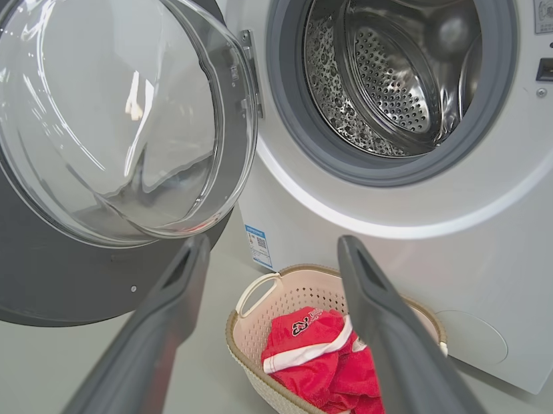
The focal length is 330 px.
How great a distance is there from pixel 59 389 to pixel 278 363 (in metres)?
0.47

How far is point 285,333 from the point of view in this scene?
55.5 cm

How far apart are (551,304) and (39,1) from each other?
636 mm

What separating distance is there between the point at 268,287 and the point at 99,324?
440mm

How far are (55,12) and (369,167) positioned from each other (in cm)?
41.8

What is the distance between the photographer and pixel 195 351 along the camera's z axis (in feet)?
2.15

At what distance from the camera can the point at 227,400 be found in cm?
54.7

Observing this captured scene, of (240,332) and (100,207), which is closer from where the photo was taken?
(100,207)

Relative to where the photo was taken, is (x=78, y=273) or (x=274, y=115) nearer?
(x=78, y=273)

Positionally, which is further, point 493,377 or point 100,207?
point 493,377

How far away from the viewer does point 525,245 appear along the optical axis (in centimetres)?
39.9

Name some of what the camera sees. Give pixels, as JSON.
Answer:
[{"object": "steel drum", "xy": [387, 75]}]

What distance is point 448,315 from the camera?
516 millimetres

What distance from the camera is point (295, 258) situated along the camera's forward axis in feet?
2.30

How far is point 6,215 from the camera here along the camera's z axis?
268 millimetres

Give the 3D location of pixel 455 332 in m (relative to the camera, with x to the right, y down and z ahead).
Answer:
(0.287, 0.203, 0.522)

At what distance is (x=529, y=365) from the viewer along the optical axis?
18.23 inches

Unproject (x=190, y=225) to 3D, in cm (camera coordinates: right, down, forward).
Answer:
(-11.2, 2.4, 41.0)
